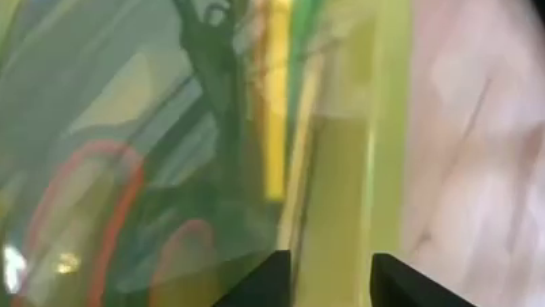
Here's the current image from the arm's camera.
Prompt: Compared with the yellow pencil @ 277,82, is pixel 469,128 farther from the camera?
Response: yep

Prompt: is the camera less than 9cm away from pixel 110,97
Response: nope

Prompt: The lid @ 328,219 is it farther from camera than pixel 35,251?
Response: yep

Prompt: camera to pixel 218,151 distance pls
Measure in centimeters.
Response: about 16.2cm

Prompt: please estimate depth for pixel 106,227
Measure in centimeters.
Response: about 13.4cm

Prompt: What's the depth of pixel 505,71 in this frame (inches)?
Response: about 11.8in

